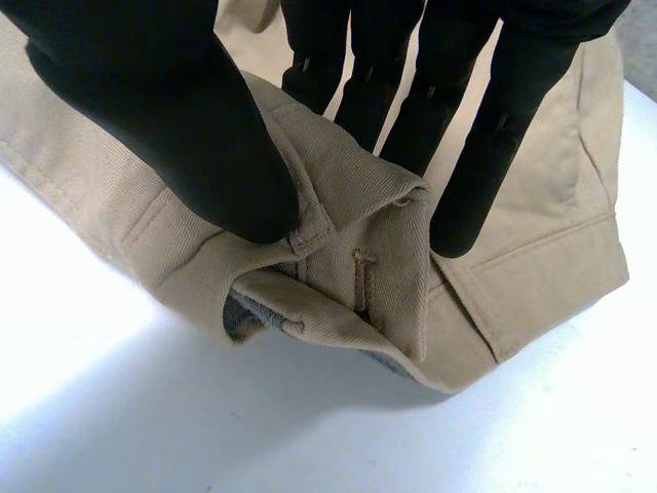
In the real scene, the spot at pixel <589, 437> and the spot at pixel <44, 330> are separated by 21.6 centimetres, point to point.
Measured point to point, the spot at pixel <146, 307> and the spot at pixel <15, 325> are 3.6 centimetres apart.
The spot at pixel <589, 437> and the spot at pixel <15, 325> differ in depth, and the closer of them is the spot at pixel <15, 325>.
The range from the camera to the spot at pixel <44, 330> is 12.1 centimetres.
